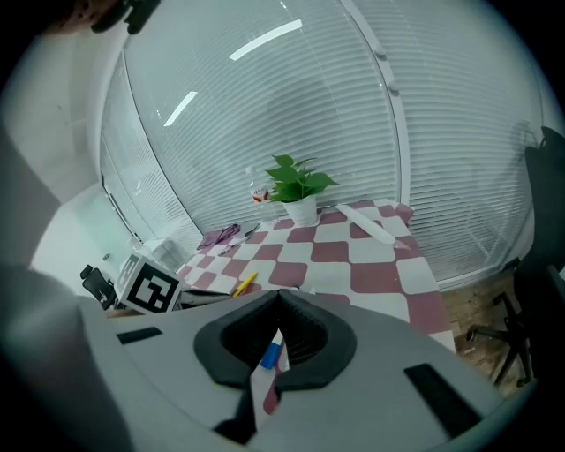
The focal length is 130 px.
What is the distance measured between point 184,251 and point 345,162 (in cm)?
149.3

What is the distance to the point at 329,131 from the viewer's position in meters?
0.35

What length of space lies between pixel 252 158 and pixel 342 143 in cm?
33.0

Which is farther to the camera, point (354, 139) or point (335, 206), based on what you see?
point (335, 206)

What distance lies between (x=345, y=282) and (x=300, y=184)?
26.1 centimetres

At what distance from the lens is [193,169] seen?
590 mm

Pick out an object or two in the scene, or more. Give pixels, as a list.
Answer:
- blue marker (270,355)

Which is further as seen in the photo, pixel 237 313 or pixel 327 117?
pixel 327 117

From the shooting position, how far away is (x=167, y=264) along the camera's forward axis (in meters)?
1.42

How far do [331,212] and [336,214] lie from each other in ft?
0.08

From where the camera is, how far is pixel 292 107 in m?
0.34

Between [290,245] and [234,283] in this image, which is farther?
[290,245]

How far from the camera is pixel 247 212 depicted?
644mm

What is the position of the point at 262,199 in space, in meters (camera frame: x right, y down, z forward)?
(-0.062, -0.081, 0.447)

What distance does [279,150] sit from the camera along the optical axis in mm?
434

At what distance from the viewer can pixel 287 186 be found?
1.195 feet

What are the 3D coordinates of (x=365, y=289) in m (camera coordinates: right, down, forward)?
(0.144, 0.111, 0.189)

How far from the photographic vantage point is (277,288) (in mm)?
263
